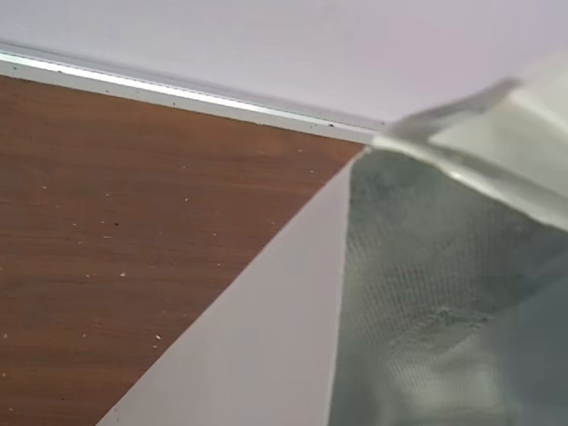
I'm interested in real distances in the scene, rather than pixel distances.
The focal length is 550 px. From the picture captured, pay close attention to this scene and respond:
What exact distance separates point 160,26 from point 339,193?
0.450 m

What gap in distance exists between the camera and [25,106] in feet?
1.495

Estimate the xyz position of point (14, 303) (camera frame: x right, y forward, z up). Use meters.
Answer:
(-0.177, 0.356, -0.057)

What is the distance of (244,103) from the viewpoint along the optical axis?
56.3 cm

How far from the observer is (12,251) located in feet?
1.242

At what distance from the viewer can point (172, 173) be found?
18.80 inches

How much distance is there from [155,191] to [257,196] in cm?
9.2

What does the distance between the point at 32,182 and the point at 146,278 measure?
106 mm

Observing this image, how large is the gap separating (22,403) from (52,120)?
0.223 meters

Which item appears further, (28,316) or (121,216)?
(121,216)

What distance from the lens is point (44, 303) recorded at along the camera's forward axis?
1.195 ft

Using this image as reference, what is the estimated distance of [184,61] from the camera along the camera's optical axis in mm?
535

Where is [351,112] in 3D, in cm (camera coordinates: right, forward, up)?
(7.2, 61.7, 9.2)

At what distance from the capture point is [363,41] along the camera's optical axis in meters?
0.556

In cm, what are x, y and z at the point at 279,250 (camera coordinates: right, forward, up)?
(-0.1, 11.0, -0.8)

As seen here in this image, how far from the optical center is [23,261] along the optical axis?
1.236 feet

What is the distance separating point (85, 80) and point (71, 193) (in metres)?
0.112

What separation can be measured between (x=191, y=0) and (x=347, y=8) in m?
0.135

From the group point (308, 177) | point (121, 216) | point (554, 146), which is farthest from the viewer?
point (308, 177)

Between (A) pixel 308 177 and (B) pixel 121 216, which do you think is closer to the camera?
(B) pixel 121 216

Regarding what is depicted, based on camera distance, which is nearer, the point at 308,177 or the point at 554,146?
the point at 554,146

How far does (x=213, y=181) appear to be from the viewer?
0.492 metres

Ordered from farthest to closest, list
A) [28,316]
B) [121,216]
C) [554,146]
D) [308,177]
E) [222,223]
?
[308,177]
[222,223]
[121,216]
[28,316]
[554,146]
